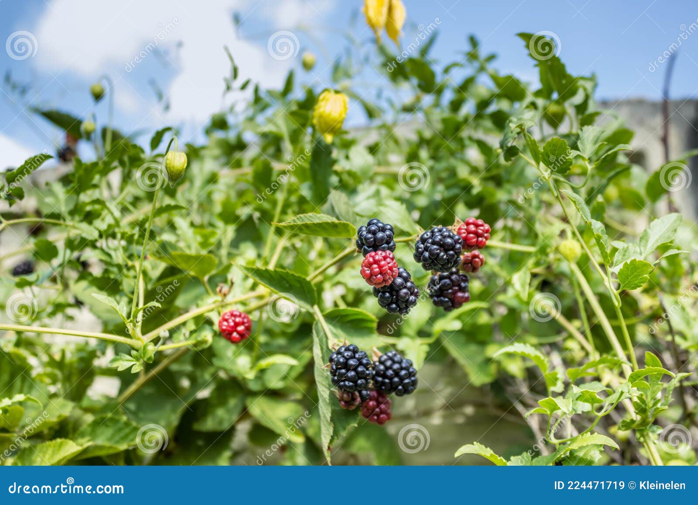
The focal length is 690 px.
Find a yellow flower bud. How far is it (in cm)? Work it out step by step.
Position in the image: (330, 113)
Endpoints: (325, 141), (334, 91)
Apparent span = √((334 − 325)² + (141 − 91)²) = 51 px
True span ≈ 2.7 cm
Distance = focal length × true span ÷ apparent span = 690 × 2.7 ÷ 51 = 36.5 cm
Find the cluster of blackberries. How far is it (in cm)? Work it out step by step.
Position in the image: (385, 268)
Endpoints: (366, 223), (405, 315)
Apparent span = √((405 − 366)² + (315 − 223)²) = 100 px
True span ≈ 4.3 cm
Distance = focal length × true span ÷ apparent span = 690 × 4.3 ÷ 100 = 29.7 cm
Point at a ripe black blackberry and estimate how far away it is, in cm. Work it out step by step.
Position in the image: (438, 249)
Endpoints: (415, 253), (462, 246)
Apparent span = √((462 − 415)² + (253 − 246)²) = 48 px
True span ≈ 2.1 cm
Distance = focal length × true span ÷ apparent span = 690 × 2.1 ÷ 48 = 30.2 cm
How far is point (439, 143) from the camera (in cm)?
47.7
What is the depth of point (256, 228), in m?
0.441
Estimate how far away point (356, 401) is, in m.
0.310
